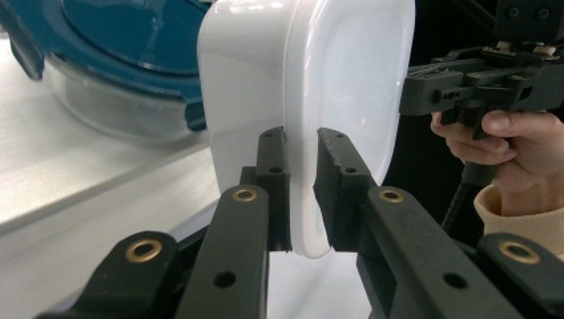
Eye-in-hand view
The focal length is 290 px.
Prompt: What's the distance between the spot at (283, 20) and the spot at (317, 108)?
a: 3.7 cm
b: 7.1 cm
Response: a

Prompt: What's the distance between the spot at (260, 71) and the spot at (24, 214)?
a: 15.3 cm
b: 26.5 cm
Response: a

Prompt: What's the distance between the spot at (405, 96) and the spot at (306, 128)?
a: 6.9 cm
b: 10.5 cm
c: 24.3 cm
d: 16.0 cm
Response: b

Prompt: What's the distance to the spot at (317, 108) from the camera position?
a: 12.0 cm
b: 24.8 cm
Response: a

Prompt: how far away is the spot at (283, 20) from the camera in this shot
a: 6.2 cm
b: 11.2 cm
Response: b

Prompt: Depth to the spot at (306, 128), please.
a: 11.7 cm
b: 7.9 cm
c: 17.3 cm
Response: a

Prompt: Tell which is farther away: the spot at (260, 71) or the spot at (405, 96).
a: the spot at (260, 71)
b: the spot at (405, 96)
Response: b

